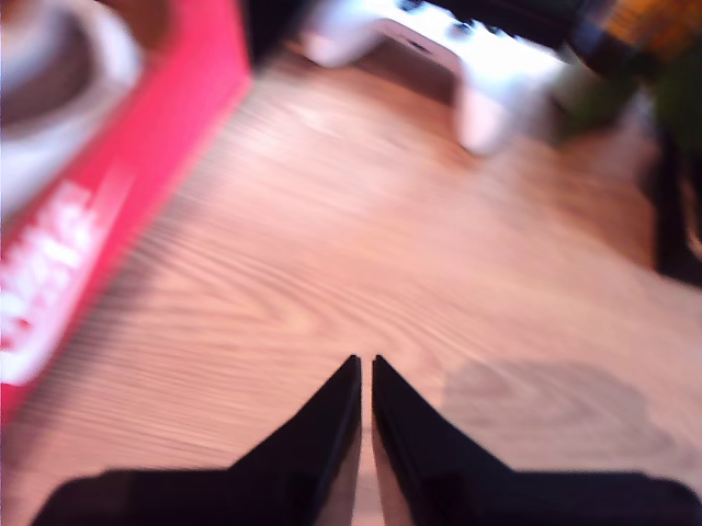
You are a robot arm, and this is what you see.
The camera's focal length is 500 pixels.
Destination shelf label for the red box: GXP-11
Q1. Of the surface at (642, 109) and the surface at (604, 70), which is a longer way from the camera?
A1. surface at (642, 109)

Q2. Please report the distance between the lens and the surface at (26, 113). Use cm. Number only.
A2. 21.4

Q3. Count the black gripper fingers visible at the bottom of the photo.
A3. There are two black gripper fingers.

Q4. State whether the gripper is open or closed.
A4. The gripper is closed or very nearly closed, with only a narrow gap between its tips.

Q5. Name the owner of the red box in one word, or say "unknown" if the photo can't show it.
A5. Unknown

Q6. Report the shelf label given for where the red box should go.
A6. The red box should go to the shelf labelled GXP-11.

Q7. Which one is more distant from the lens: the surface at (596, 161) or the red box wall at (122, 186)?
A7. surface at (596, 161)

